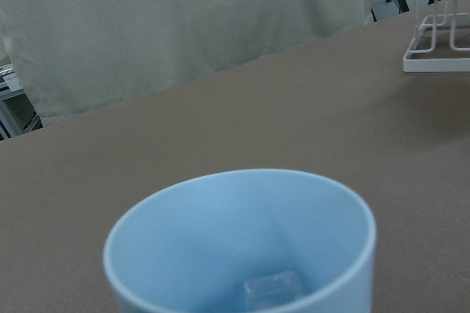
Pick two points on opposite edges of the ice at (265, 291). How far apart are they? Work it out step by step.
Real size ≈ 2.8 cm
Opposite edges: (246, 296), (302, 283)
Size in pixels = √((302 - 246)² + (296 - 283)²) = 57 px
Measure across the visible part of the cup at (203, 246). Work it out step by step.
Real size ≈ 9.9 cm
Opposite edges: (105, 246), (374, 246)
Size in pixels = 374 - 105 = 269 px
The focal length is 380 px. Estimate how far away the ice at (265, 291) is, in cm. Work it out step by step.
Depth = focal length × real size / size in pixels = 380 × 2.8 / 57 = 18.7 cm
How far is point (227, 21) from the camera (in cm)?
71.1
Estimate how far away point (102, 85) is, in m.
0.714
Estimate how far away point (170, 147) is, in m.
0.425
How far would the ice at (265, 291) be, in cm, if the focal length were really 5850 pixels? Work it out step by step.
Depth = focal length × real size / size in pixels = 5850 × 2.8 / 57 = 287.4 cm
